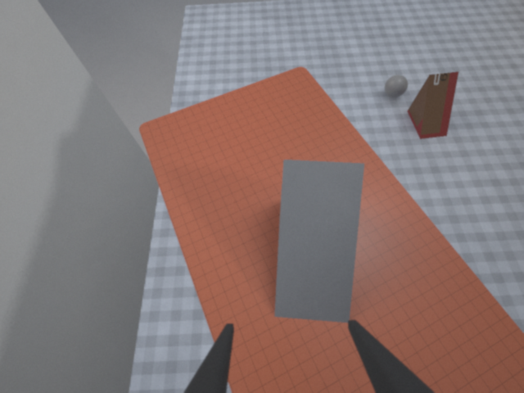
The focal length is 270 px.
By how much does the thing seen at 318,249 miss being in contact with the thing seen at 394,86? About 20.9 cm.
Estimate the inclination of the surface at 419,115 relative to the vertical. About 0°.
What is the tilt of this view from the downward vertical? About 27°.
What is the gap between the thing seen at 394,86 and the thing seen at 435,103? About 2.3 cm.
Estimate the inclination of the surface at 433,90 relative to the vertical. About 39°.
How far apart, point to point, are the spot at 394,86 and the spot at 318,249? About 30.0 cm.
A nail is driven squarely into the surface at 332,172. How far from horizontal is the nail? About 56°.
